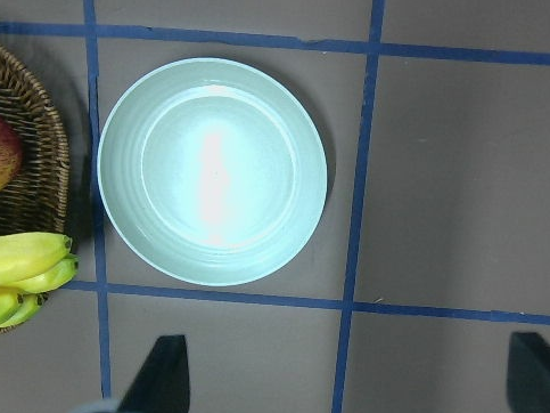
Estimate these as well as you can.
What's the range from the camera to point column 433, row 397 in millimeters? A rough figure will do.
530 millimeters
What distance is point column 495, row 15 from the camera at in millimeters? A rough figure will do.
427 millimeters
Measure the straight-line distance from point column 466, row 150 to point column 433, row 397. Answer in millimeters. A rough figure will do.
254 millimeters
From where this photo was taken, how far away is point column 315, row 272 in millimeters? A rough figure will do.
504 millimeters
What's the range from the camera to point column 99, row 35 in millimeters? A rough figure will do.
463 millimeters
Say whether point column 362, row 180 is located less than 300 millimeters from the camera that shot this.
no
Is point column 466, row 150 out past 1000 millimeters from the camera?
no
